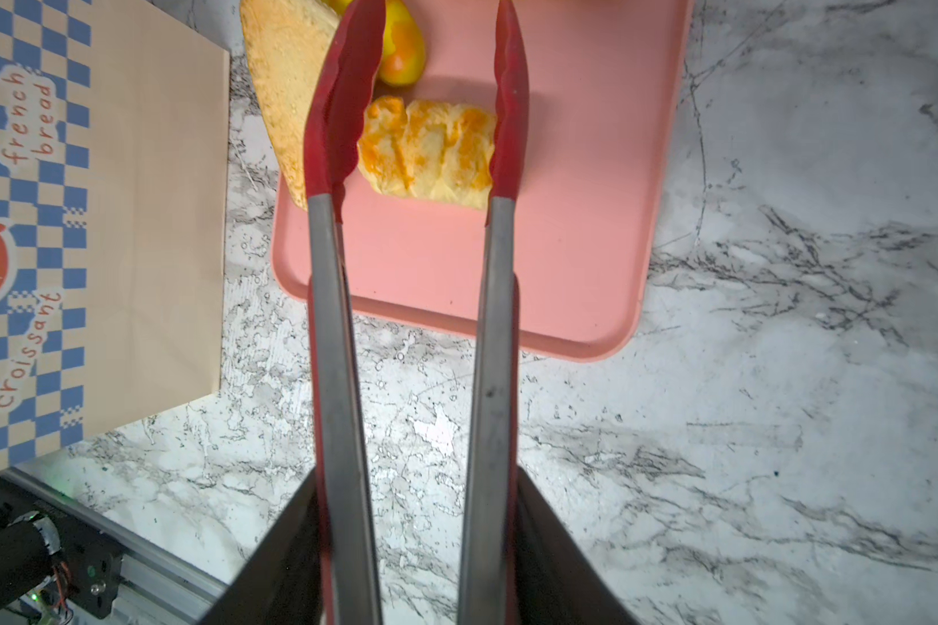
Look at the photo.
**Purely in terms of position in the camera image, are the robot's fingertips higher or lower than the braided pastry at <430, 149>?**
lower

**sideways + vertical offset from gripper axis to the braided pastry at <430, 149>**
right by 0.010 m, up by 0.043 m

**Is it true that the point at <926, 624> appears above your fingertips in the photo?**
no

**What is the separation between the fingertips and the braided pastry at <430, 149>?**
0.184 m

